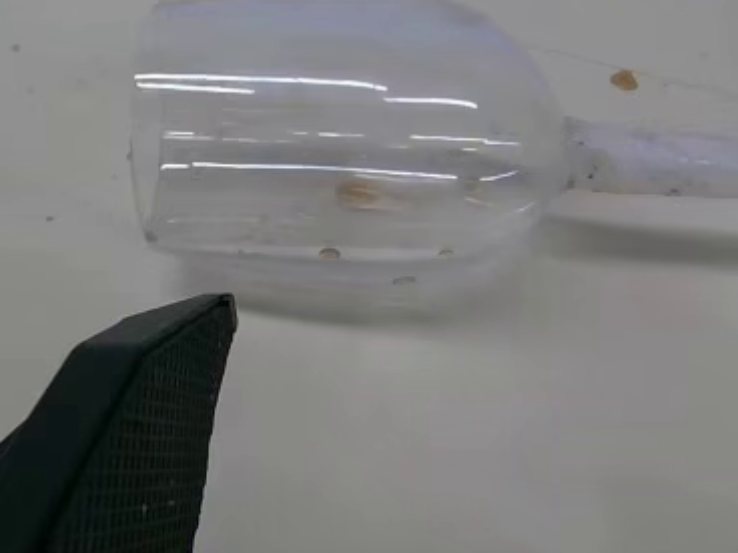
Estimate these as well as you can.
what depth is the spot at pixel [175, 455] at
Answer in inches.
3.2
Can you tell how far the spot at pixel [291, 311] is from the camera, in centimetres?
19.5
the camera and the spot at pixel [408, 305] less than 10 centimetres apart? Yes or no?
No.
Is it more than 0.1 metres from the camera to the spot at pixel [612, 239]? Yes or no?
Yes.
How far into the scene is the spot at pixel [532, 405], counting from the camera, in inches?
7.0
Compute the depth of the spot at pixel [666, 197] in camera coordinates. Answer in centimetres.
22.5
